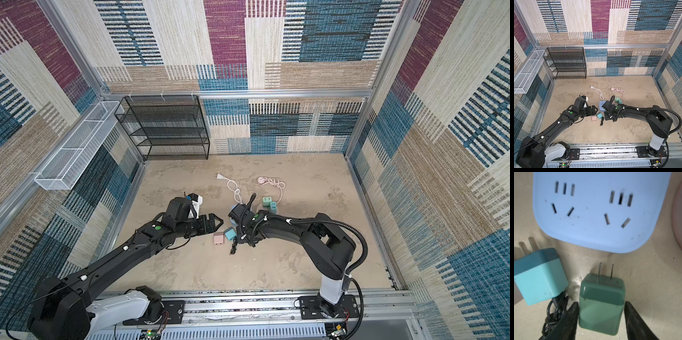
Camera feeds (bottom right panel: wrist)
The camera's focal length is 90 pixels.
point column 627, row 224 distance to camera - 7 centimeters
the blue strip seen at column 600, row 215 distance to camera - 7 centimeters
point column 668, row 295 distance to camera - 10 centimeters
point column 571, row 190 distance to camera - 7 centimeters
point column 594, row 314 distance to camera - 7 centimeters
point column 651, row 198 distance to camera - 6 centimeters
